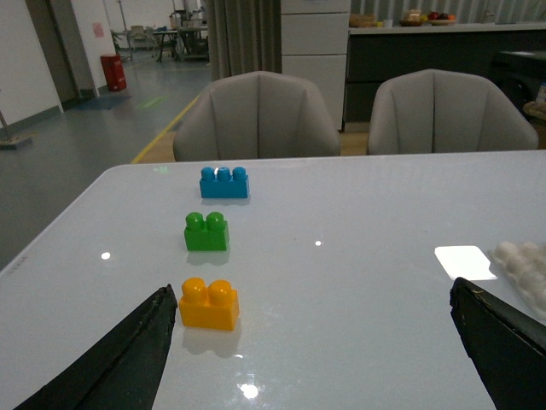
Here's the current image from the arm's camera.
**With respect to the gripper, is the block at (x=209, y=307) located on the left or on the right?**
left

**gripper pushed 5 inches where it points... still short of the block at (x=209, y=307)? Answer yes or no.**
yes

